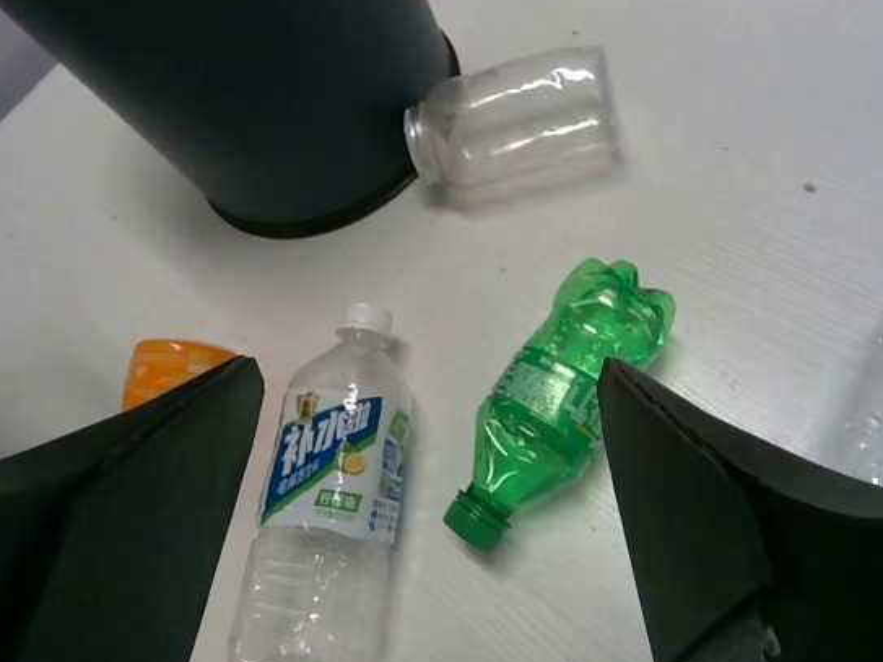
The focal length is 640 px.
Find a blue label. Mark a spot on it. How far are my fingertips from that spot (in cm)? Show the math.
Where the fingertips would meet: pixel (428, 375), depth ≈ 14.9 cm
Blue label: pixel (309, 448), depth ≈ 32.4 cm
Forward = object depth - fingertip depth = 32.4 - 14.9 = 17.5 cm
Right of the fingertips ≈ -6.8 cm
Down from the fingertips ≈ 5.7 cm
Straight-line distance = sqrt(forward^2 + right^2 + down^2) = sqrt(17.5^2 + (-6.8)^2 + 5.7^2) = 19.6 cm
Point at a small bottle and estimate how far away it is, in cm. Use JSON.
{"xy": [309, 623], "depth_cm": 30.1}
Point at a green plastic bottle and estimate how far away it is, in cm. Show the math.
Pixel: (540, 417)
Opposite edges: (465, 538), (636, 281)
Apparent size = sqrt((636 - 465)^2 + (538 - 281)^2) = 309 px
Physical size ≈ 15.3 cm
Depth = focal length * physical size / apparent size = 640 * 15.3 / 309 = 31.7 cm
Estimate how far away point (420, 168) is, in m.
0.41
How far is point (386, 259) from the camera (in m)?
0.44
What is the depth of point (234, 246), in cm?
48.7
